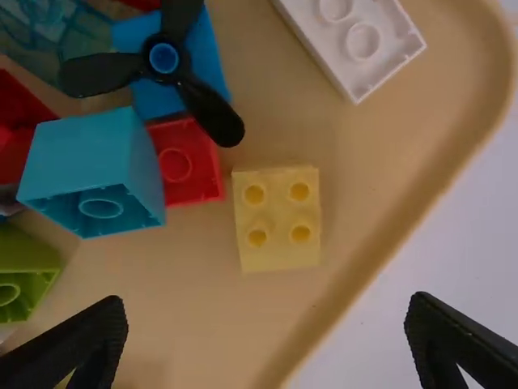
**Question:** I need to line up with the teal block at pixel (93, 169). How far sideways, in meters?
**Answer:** left by 0.053 m

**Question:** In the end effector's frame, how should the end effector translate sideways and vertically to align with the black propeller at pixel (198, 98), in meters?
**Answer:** left by 0.023 m and up by 0.056 m

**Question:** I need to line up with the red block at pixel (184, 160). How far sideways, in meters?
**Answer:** left by 0.032 m

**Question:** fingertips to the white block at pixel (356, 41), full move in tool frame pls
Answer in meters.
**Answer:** right by 0.032 m, up by 0.073 m and forward by 0.058 m

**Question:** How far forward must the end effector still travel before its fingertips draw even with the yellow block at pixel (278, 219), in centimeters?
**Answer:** 3.6 cm

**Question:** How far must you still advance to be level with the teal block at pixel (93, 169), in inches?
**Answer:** 0.8 in

